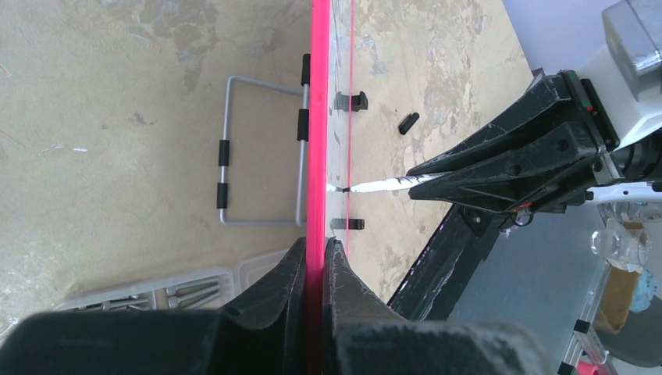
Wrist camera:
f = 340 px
Pixel <152, 62> sits 12.1 inches from the camera.
Pixel <383, 340> and pixel <535, 294> sit about 31.1 inches from each other.
Pixel <535, 294> is at a depth of 26.8 inches.
Between pixel <312, 73> and pixel <383, 340>, the one that comes first in depth is pixel <383, 340>.
Measured from the camera, pixel <155, 273> is 12.1 inches away.
Pixel <548, 105> sits 8.2 inches from the camera.
